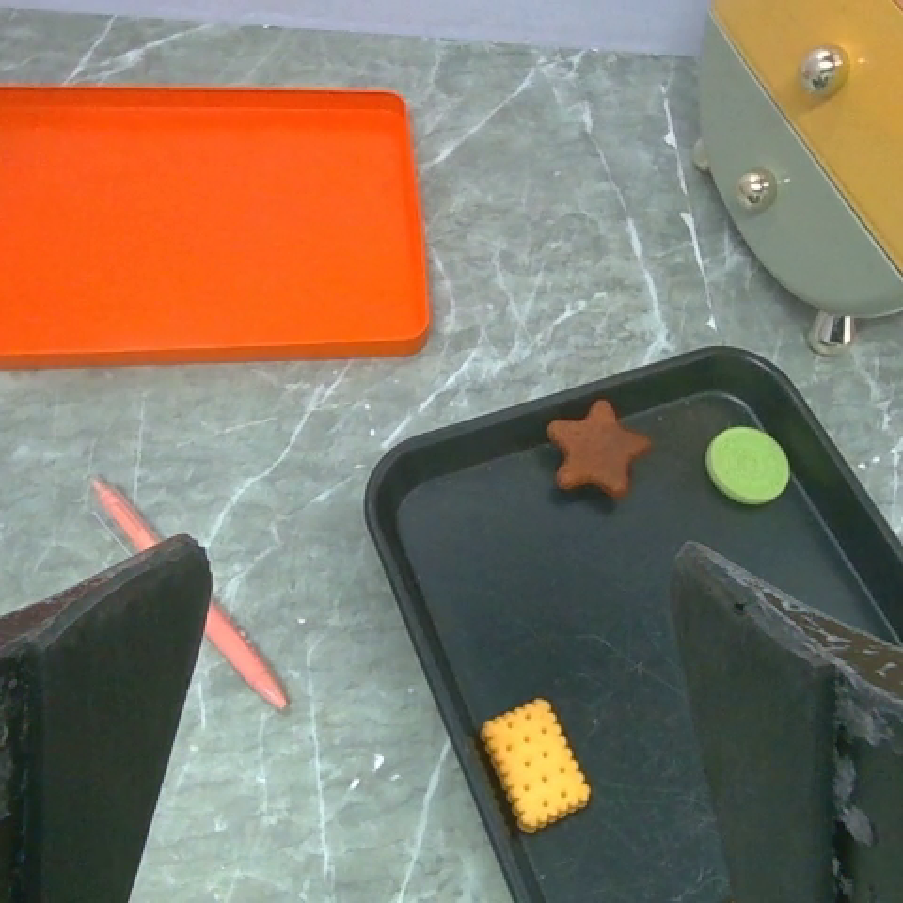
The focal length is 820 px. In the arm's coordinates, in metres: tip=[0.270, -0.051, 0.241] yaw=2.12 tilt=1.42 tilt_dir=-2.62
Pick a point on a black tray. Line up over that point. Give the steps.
Black tray: at (527, 565)
Where the gripper would land: (390, 766)
Offset right in the picture ≈ 0.062 m
Offset up in the picture ≈ 0.094 m
Picture right, in the arm's axes = (cos(yaw), sin(yaw)) = (cos(2.12), sin(2.12)) = (-0.522, 0.853)
Picture up, in the arm's axes = (-sin(yaw), cos(yaw)) = (-0.853, -0.522)
Move = offset right · picture right + offset up · picture up = 0.062 · (-0.522, 0.853) + 0.094 · (-0.853, -0.522) = (-0.113, 0.004) m
New position = tip + move = (0.270, -0.051) + (-0.113, 0.004) = (0.157, -0.047) m
Distance to move = √((-0.113)² + 0.004²) = 0.113 m
Already lined up (within 0.02 m)? 0.113 ≥ 0.02, so no
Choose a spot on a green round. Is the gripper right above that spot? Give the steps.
Green round: at (749, 469)
Where the gripper would land: (390, 766)
Offset right in the picture ≈ 0.179 m
Offset up in the picture ≈ 0.149 m
Picture right, in the arm's axes = (cos(yaw), sin(yaw)) = (cos(2.12), sin(2.12)) = (-0.522, 0.853)
Picture up, in the arm's axes = (-sin(yaw), cos(yaw)) = (-0.853, -0.522)
Move = offset right · picture right + offset up · picture up = 0.179 · (-0.522, 0.853) + 0.149 · (-0.853, -0.522) = (-0.221, 0.075) m
New position = tip + move = (0.270, -0.051) + (-0.221, 0.075) = (0.049, 0.024) m
Distance to move = √((-0.221)² + 0.075²) = 0.233 m
Lined up (within 0.02 m)? 0.233 ≥ 0.02, so no
